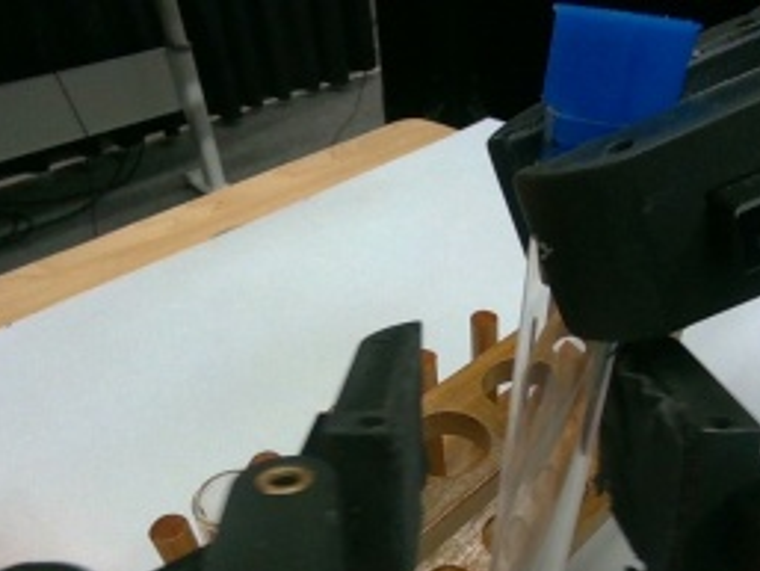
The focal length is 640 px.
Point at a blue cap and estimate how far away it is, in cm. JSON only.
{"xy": [619, 60], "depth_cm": 7.3}
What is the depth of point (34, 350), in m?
0.330
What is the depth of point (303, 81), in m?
2.308
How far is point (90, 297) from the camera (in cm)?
36.7
